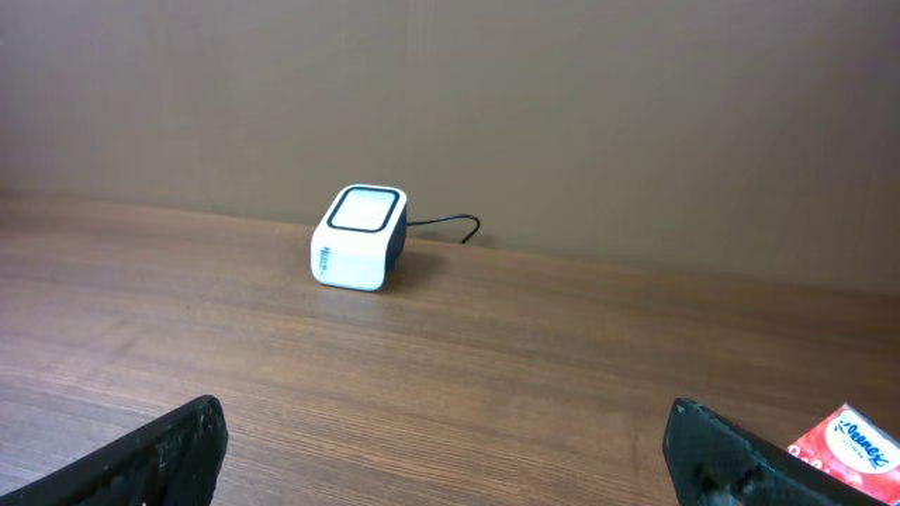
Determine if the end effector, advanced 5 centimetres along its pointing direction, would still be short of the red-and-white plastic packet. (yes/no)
yes
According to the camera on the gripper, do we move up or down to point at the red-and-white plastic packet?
down
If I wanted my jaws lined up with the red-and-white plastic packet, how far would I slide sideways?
22.1 centimetres to the right
